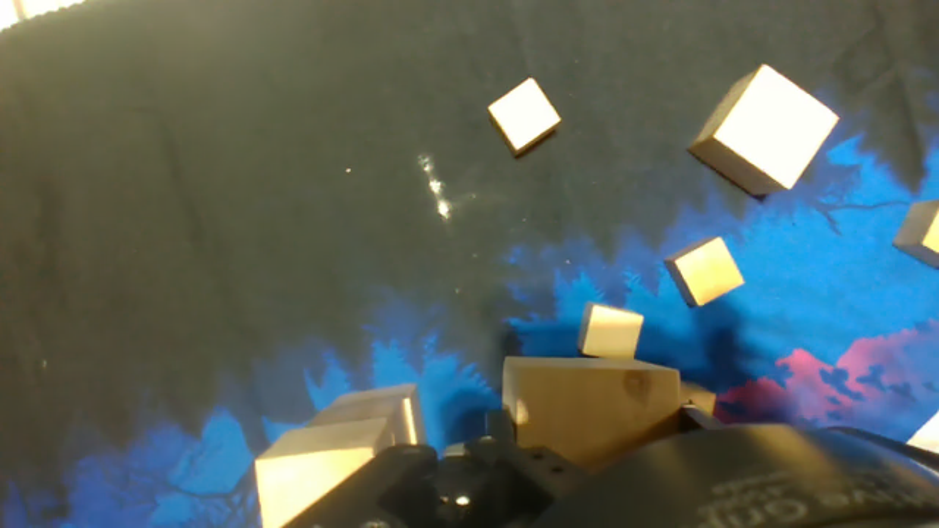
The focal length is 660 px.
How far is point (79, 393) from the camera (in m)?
0.42
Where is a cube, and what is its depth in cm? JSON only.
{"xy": [525, 118], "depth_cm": 38.2}
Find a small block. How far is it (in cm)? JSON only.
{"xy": [917, 236], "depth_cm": 39.0}
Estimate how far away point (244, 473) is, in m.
0.42
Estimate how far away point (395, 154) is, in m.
0.41
